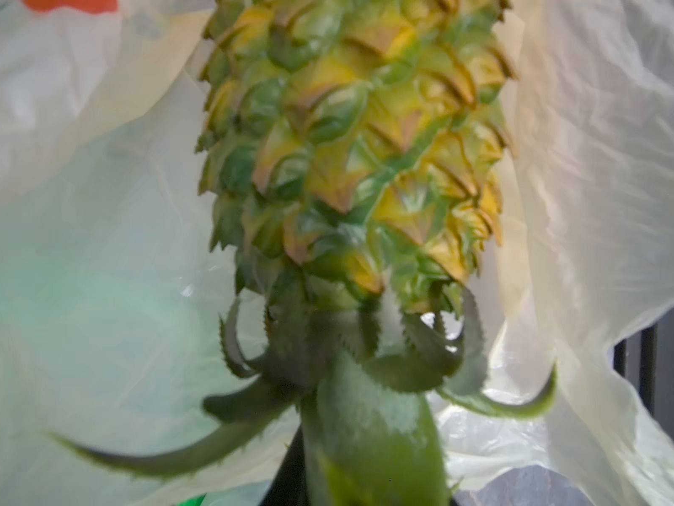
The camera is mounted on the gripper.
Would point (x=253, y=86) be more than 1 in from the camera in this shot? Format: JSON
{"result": true}
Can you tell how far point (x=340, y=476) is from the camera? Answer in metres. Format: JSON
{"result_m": 0.055}
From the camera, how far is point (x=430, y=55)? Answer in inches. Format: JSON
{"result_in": 2.4}
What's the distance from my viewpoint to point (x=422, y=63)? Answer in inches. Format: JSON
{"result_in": 2.4}
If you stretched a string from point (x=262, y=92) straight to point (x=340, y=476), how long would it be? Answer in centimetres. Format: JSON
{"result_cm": 7.8}
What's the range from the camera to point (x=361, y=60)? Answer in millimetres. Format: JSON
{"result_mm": 60}
